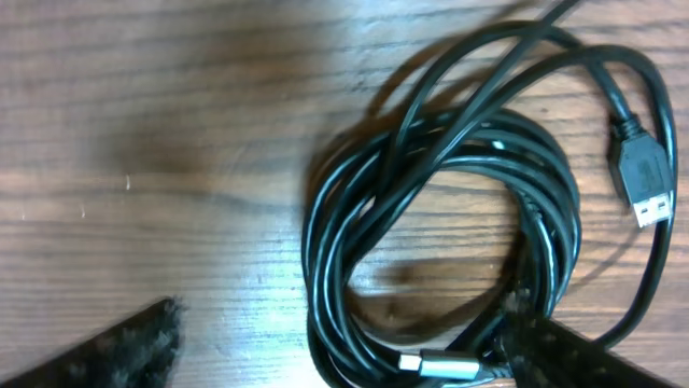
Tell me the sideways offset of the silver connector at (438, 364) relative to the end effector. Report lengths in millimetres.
Just about 37mm to the right.

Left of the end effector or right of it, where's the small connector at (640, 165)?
For the small connector at (640, 165), it's right.

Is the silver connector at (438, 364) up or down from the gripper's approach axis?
It's down.

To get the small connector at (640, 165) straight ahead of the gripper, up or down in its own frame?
Go up.

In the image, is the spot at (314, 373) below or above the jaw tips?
In the image, the spot at (314, 373) is below the jaw tips.

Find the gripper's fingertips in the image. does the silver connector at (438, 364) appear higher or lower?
The silver connector at (438, 364) is lower in the image.

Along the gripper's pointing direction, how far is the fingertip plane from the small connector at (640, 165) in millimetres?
56mm from the fingertips.

